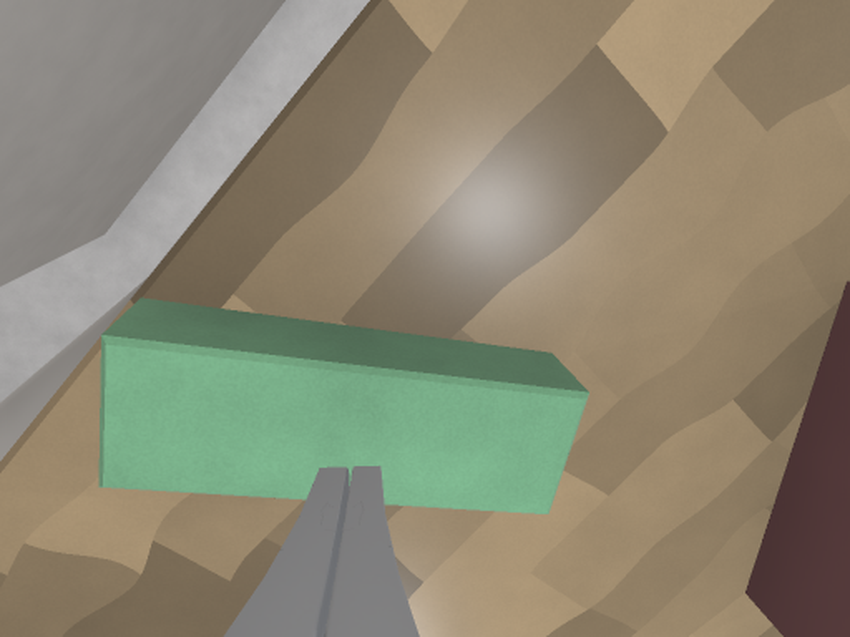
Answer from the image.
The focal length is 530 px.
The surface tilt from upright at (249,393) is 90 deg.
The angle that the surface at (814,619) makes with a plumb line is 0 deg.
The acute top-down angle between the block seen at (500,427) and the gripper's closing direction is 12 deg.
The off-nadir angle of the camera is 22 deg.
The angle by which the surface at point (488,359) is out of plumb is 0 deg.
